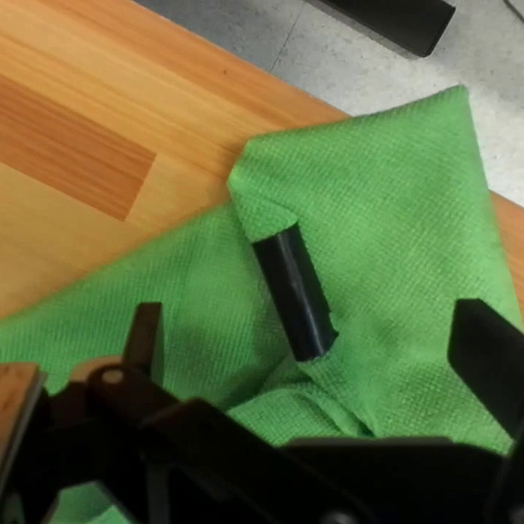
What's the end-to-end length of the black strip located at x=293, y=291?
About 51 millimeters.

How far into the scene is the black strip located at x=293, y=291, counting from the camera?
About 202 millimeters.

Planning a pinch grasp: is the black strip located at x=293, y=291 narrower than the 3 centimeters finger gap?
Yep.

